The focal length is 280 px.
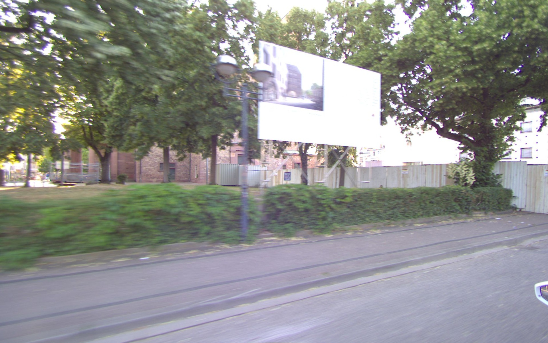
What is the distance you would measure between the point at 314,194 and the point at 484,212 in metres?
7.97

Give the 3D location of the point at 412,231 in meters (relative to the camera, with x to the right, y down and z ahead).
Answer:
(3.51, 1.42, 7.22)

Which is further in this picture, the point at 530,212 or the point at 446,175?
the point at 446,175

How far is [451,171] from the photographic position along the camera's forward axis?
586 inches

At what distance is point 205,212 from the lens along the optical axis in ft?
19.4

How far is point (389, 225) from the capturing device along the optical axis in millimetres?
8022

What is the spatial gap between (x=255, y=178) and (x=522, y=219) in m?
26.1

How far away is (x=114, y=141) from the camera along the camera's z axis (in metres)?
23.4

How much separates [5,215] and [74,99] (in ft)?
117

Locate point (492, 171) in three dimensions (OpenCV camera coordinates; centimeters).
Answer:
(1027, -10, 1334)

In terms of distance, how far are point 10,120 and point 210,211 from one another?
88.1 feet

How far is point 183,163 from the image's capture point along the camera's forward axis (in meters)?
51.1

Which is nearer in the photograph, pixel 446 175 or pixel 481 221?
pixel 481 221

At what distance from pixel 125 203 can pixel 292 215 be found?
11.9 ft

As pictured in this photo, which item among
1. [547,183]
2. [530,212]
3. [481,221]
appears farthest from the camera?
[547,183]

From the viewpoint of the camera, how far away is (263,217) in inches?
285

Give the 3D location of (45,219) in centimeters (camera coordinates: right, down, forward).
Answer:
(-359, 69, 438)

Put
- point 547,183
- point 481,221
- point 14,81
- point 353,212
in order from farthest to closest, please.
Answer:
point 14,81, point 547,183, point 481,221, point 353,212

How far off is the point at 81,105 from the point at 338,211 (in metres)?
29.2

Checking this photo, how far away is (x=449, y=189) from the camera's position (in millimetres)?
10035

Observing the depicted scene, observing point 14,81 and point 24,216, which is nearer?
point 24,216

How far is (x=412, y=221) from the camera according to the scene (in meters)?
8.60

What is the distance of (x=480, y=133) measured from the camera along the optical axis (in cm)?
1279
